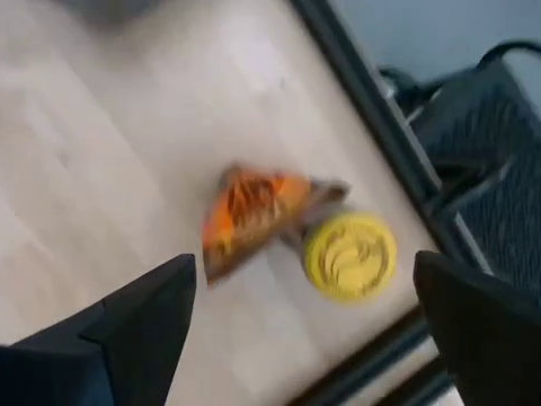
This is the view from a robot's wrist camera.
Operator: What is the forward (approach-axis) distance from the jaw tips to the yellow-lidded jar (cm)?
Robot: roughly 7.1 cm
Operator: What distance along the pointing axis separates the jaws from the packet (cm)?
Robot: roughly 9.8 cm
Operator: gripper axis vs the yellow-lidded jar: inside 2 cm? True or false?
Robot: false
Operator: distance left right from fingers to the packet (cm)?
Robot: left 2.1 cm
